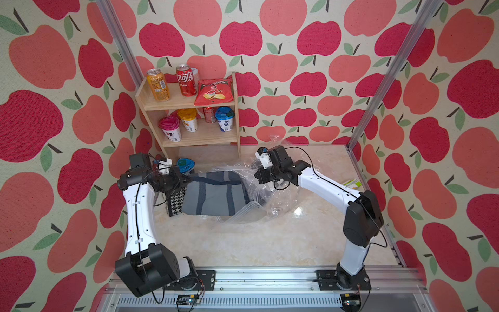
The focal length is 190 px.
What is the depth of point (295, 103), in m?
1.06
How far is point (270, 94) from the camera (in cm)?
101.7
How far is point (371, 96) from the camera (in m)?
1.01
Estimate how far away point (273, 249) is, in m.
0.84
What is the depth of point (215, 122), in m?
1.04
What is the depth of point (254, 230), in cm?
88.9
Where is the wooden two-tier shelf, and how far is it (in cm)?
(176, 122), 89.8 cm
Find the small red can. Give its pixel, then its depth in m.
(209, 112), 0.976 m
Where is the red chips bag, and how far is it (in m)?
(220, 90), 0.788 m
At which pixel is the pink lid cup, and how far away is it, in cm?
(170, 124), 87.7 cm
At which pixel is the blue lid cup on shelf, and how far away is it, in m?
(224, 115), 0.939 m
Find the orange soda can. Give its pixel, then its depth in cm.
(158, 83), 73.4 cm
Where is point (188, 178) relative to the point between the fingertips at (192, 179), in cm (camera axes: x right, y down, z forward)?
-0.8, -0.5, -1.6
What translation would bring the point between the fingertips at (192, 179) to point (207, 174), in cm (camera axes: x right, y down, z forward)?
5.2, -1.6, 4.8
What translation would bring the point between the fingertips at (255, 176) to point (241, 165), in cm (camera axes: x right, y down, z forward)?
-6.1, -5.0, 1.4
